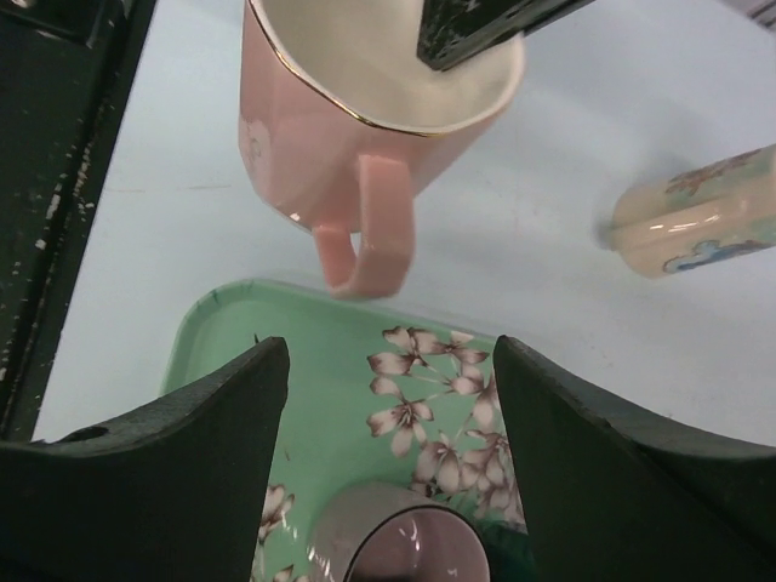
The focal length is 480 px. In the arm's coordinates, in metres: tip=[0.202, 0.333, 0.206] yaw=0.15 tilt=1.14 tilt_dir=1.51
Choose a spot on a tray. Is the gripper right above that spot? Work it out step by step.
Tray: pixel (394, 400)
Where the gripper would land: (279, 372)
Gap right in the image ≈ 0.083 m
Gap up in the image ≈ -0.020 m
Image right, in the arm's axes = (cos(yaw), sin(yaw)) = (cos(0.15), sin(0.15)) = (0.989, 0.149)
Image up, in the arm's axes = (-sin(yaw), cos(yaw)) = (-0.149, 0.989)
Move = gap right × image right + gap up × image up = 0.083 × (0.989, 0.149) + (-0.020) × (-0.149, 0.989) = (0.085, -0.007) m
New position = tip + move = (0.202, 0.333) + (0.085, -0.007) = (0.287, 0.326) m
Length of the move = √(0.085² + (-0.007)²) = 0.085 m
Lined up (within 0.02 m)? 0.085 ≥ 0.02, so no
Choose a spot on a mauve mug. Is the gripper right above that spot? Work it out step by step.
Mauve mug: pixel (408, 534)
Where the gripper would land: (279, 372)
Gap right in the image ≈ 0.091 m
Gap up in the image ≈ -0.110 m
Image right, in the arm's axes = (cos(yaw), sin(yaw)) = (cos(0.15), sin(0.15)) = (0.989, 0.149)
Image up, in the arm's axes = (-sin(yaw), cos(yaw)) = (-0.149, 0.989)
Move = gap right × image right + gap up × image up = 0.091 × (0.989, 0.149) + (-0.110) × (-0.149, 0.989) = (0.106, -0.095) m
New position = tip + move = (0.202, 0.333) + (0.106, -0.095) = (0.308, 0.238) m
Length of the move = √(0.106² + (-0.095)²) = 0.142 m
Lined up (within 0.02 m)? 0.142 ≥ 0.02, so no
